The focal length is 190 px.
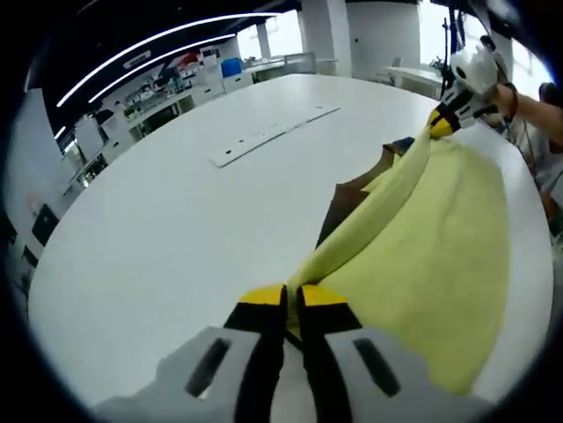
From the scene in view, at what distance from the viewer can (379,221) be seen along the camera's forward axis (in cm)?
13.7

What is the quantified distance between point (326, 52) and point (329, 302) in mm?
4670

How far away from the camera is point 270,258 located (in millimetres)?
148

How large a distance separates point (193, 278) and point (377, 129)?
345 millimetres

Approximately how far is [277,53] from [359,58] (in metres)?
2.538

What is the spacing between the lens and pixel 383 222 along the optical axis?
0.139 metres

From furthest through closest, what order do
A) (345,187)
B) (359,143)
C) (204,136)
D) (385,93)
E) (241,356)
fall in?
1. (385,93)
2. (204,136)
3. (359,143)
4. (345,187)
5. (241,356)

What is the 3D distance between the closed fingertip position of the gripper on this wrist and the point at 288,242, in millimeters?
38

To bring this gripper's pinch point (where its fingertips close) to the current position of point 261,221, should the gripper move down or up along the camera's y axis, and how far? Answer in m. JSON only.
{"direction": "up", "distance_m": 0.037}

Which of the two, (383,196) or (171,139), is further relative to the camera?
(171,139)

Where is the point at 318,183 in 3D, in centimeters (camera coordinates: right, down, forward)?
(3.2, -2.6, 20.2)

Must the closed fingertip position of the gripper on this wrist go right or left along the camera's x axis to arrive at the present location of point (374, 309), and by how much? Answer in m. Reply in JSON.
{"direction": "right", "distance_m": 0.057}

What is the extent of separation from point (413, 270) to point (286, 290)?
9.3 cm

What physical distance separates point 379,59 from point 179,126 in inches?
194.36

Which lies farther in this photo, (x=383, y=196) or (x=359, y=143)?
(x=359, y=143)

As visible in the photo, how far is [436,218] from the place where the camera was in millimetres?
133

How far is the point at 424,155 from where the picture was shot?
187 millimetres

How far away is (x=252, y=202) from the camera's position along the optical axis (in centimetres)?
19.6

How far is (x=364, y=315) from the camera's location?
0.319ft

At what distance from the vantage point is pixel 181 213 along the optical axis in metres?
0.202

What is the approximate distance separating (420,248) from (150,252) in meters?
0.268

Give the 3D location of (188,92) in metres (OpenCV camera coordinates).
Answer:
(-1.190, -1.347, 1.642)

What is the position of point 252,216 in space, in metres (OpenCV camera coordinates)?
(-0.037, 0.009, 0.182)

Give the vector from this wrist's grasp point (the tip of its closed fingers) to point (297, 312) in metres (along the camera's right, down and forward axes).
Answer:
(0.008, 0.015, -0.021)

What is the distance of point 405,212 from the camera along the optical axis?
0.469 ft

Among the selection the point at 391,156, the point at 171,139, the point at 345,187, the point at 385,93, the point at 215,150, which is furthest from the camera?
the point at 385,93

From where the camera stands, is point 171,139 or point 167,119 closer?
point 171,139
